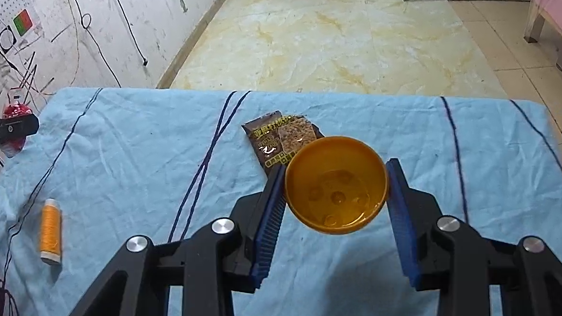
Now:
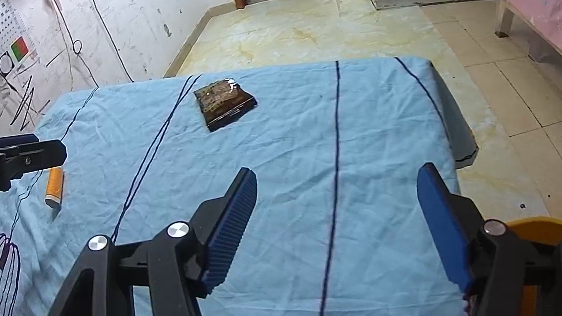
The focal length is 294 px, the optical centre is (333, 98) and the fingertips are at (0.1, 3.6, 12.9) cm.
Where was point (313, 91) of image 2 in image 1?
[424, 146]
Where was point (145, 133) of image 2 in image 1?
[171, 180]
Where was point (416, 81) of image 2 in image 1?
[543, 141]
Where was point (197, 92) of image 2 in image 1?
[248, 127]
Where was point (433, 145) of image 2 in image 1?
out of view
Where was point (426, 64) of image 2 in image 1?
[545, 115]
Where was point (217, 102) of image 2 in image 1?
[286, 153]
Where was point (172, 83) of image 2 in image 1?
[206, 100]
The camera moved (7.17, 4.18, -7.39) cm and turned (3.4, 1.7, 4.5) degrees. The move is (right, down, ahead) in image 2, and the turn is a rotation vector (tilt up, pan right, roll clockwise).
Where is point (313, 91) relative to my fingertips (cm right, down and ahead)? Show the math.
Same point in image 1: (424, 146)
Lens distortion: small
Corrected for the turn = (424, 146) rotated by (-3.4, -1.7, -4.5) degrees = (420, 157)
Disparity in x = 420 - 313 = 107 px
Pixels from centre = 420 - 333 = 87 px
Depth = (focal length · move right - pixels from centre · move ahead) / disparity = (294 · 7.17 - 87 · (-7.39)) / 107 = (2107.98 - (-642.93)) / 107 = 2750.91 / 107 = 25.7 cm
Right of the camera = (x - centre x) · depth / focal length = (313 - 333) · 25.7 / 294 = -1.7 cm
Down from the camera = (y - centre y) · depth / focal length = (91 - 98) · 25.7 / 294 = -0.6 cm
From the fingertips = (right, down, depth) - fingertips = (-1.7, -0.6, 25.7) - (0.1, 3.6, 12.9) = (-1.8, -4.2, 12.8) cm
Between the fingers? no
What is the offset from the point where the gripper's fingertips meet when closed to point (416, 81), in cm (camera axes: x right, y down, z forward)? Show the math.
Same point in image 1: (543, 141)
Lens distortion: too large to triangulate
Depth by eye ≈ 23.7 cm
Right of the camera ≈ 6.9 cm
Down from the camera ≈ -1.4 cm
From the fingertips = (right, down, depth) - fingertips = (6.9, -1.4, 23.7) - (0.1, 3.6, 12.9) = (6.8, -5.0, 10.8) cm
Between the fingers? no
